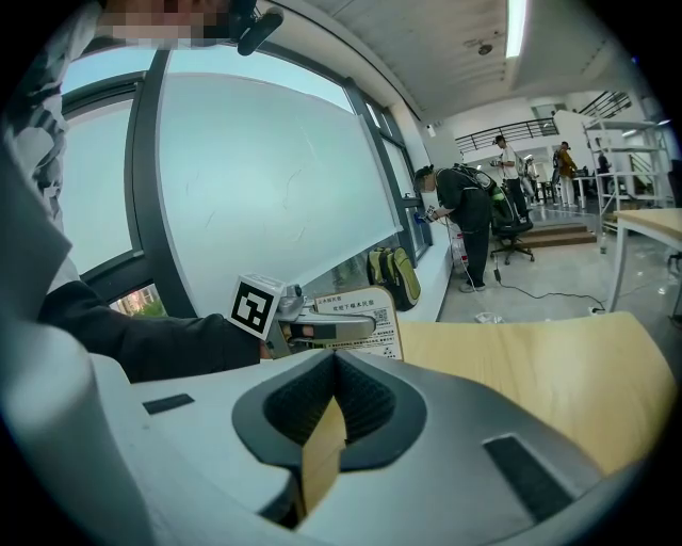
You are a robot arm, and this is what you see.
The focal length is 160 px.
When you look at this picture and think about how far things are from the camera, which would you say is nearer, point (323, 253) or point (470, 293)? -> point (323, 253)
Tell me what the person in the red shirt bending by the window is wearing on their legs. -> The person bending by the window is wearing a dark top, not a red shirt, with dark trousers.
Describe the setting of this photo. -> It is a large indoor workspace with big windows, a shiny floor and several people.
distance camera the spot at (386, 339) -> 8.5 inches
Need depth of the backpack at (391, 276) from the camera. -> 34.8 inches
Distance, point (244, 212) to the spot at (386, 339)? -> 25.7 inches
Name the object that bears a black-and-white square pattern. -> A fiducial marker cube
